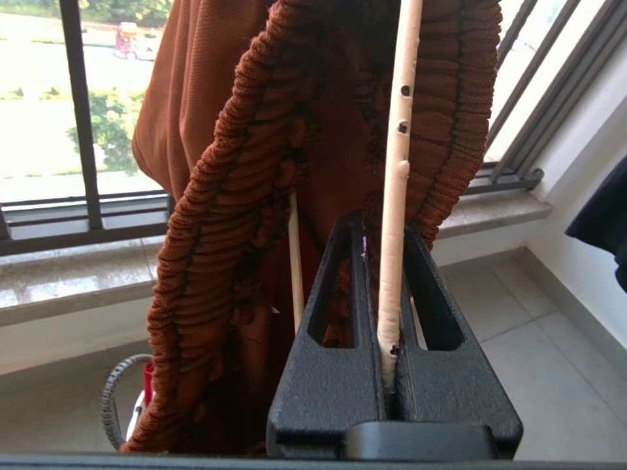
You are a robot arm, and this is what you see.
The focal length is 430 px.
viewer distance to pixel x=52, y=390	35.1 inches
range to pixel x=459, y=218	50.5 inches
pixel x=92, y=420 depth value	34.3 inches
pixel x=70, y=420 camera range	34.0 inches
